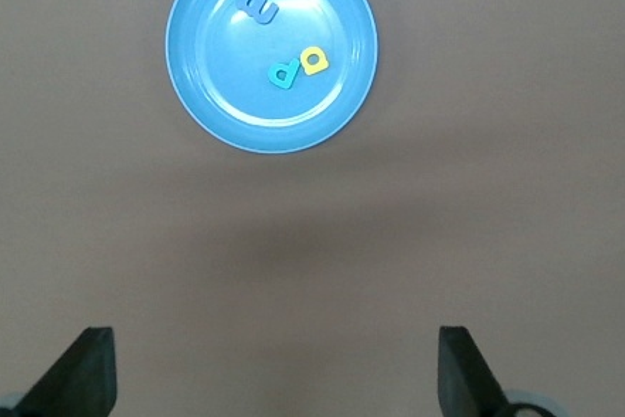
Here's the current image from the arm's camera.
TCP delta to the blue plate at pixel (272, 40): 3.0cm to the left, 11.7cm up, 37.8cm forward
